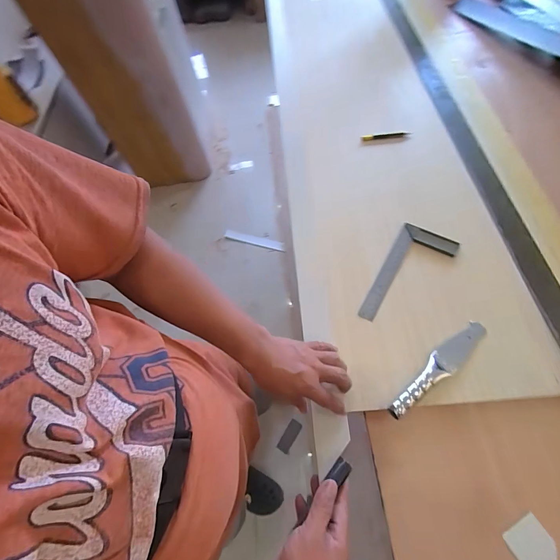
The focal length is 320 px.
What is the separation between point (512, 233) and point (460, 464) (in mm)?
388

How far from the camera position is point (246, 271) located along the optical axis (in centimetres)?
152.9

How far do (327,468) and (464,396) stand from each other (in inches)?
8.58

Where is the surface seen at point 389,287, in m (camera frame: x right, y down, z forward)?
(0.187, 0.011, 0.542)

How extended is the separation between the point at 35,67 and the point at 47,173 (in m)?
1.937

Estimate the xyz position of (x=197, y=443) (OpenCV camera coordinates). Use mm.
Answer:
(-75, 149, 300)

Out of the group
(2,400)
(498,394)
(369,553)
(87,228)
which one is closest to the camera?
(2,400)

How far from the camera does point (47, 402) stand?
0.190 meters

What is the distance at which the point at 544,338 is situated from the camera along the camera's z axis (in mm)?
482

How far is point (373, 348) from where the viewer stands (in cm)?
50.9

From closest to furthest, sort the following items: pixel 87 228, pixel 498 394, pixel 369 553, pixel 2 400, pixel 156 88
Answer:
pixel 2 400, pixel 87 228, pixel 498 394, pixel 369 553, pixel 156 88

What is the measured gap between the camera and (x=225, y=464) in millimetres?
339

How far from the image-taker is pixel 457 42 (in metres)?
0.842

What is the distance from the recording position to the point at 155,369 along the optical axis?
0.290 m

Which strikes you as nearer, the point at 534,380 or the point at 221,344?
the point at 221,344

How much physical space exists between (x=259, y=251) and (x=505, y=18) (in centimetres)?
118.8

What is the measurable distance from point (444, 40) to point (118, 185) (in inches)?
39.42

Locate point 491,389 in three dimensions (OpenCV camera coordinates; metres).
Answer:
(0.304, 0.155, 0.466)

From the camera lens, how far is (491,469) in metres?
0.474

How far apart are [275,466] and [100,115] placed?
161.4cm

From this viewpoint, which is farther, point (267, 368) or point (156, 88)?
point (156, 88)

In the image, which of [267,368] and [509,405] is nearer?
[267,368]

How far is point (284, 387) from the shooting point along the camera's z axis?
1.395 ft
